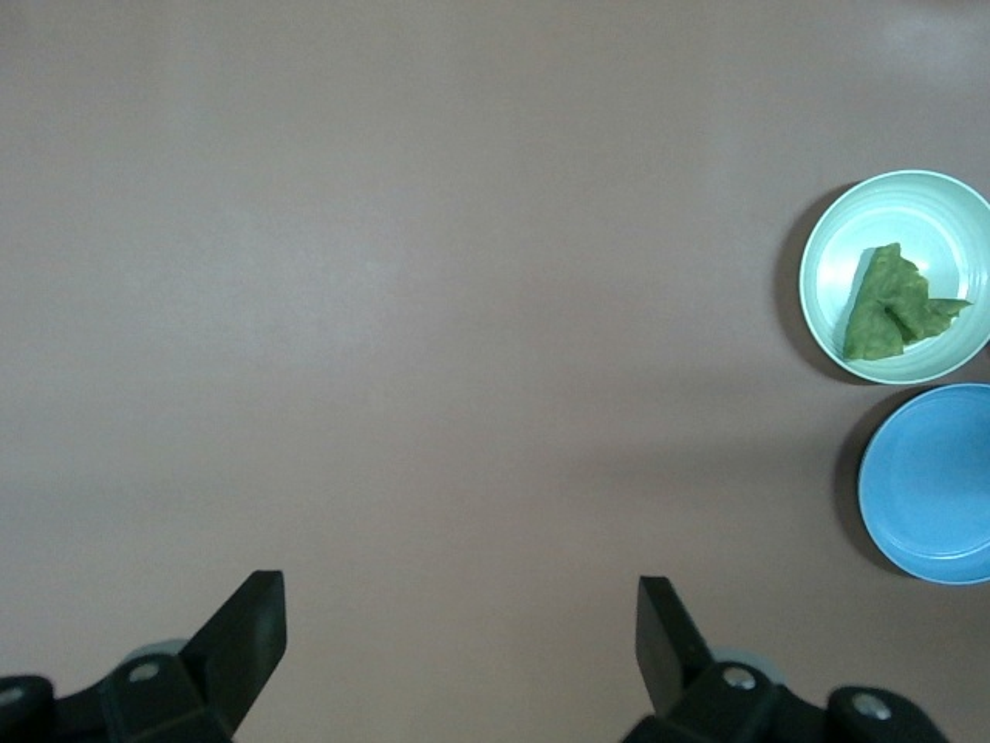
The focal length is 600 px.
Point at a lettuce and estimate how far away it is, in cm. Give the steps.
Location: (888, 302)
Edges: (848, 360), (919, 274)
Size in pixels = √((919 − 848)² + (360 − 274)²) = 112 px
Physical size ≈ 10.1 cm
Depth = focal length × physical size ÷ size in pixels = 600 × 10.1 ÷ 112 = 54.1 cm
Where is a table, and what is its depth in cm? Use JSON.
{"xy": [460, 596], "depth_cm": 60.9}
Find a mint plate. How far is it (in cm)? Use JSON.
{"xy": [820, 262], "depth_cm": 57.4}
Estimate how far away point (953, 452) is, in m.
0.589
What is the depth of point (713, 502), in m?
0.600
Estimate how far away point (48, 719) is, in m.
0.101
